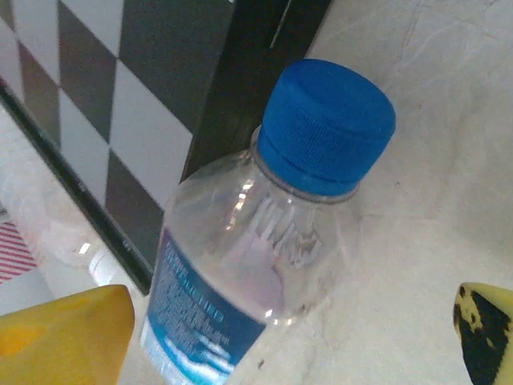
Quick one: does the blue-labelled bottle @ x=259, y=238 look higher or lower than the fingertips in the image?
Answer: higher
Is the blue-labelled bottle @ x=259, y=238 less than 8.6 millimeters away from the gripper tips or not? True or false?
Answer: false
